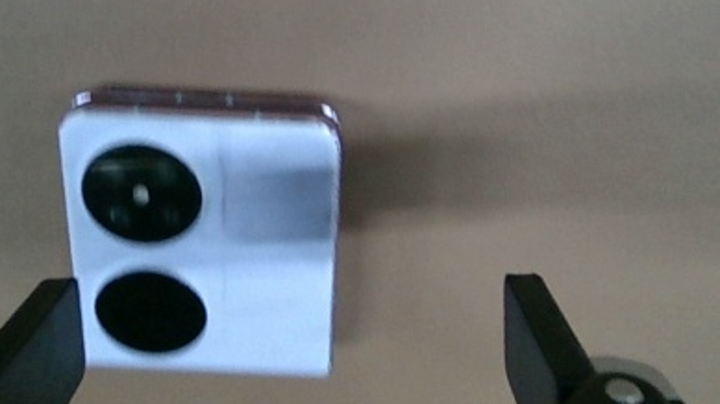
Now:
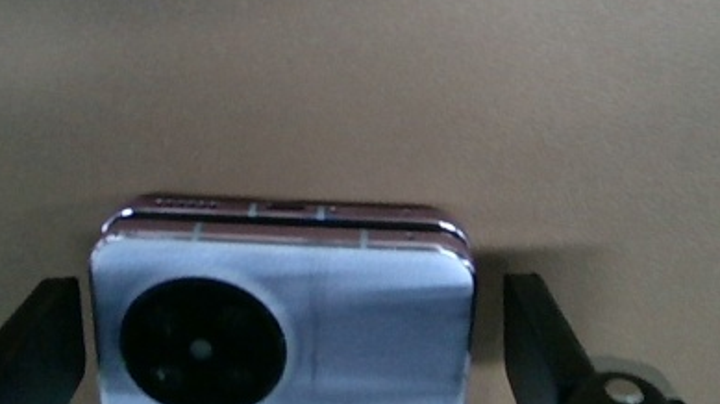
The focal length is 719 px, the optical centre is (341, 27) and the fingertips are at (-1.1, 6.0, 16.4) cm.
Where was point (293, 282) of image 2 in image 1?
[206, 147]
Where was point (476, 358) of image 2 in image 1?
[352, 211]
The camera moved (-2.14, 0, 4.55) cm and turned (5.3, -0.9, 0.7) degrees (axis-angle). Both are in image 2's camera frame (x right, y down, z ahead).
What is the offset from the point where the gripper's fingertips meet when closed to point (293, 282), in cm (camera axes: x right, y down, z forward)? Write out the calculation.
Same point in image 1: (206, 147)
Lens distortion: small
With the camera's turn undone = (206, 147) rotated by (-5.3, 0.9, -0.7) degrees = (217, 218)
Parallax in x = 217 - 293 = -76 px
Pixels from centre = 217 - 341 = -124 px
Depth = (focal length · move right - pixels from centre · move ahead) / parallax = (719 · (-2.14) - (-124) · 4.55) / (-76) = (-1538.66 - (-564.2)) / (-76) = -974.46 / (-76) = 12.8 cm
Right of the camera = (x - centre x) · depth / focal length = (293 - 341) · 12.8 / 719 = -0.9 cm
Down from the camera = (y - centre y) · depth / focal length = (282 - 27) · 12.8 / 719 = 4.5 cm
From the fingertips = (right, down, depth) - fingertips = (-0.9, 4.5, 12.8) - (-1.1, 6.0, 16.4) = (0.2, -1.5, -3.6) cm
Between the fingers? no
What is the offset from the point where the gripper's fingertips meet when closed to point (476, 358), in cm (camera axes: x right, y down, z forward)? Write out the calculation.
Same point in image 1: (352, 211)
Lens distortion: small
With the camera's turn undone = (352, 211) rotated by (-5.3, 0.9, -0.7) degrees = (367, 284)
Parallax in x = 367 - 476 = -109 px
Pixels from centre = 367 - 341 = 26 px
Depth = (focal length · move right - pixels from centre · move ahead) / parallax = (719 · (-2.14) - 26 · 4.55) / (-109) = (-1538.66 - 118.3) / (-109) = -1656.96 / (-109) = 15.2 cm
Right of the camera = (x - centre x) · depth / focal length = (476 - 341) · 15.2 / 719 = 2.9 cm
Down from the camera = (y - centre y) · depth / focal length = (358 - 27) · 15.2 / 719 = 7.0 cm
From the fingertips = (right, down, depth) - fingertips = (2.9, 7.0, 15.2) - (-1.1, 6.0, 16.4) = (4.0, 1.0, -1.2) cm
Between the fingers? maybe
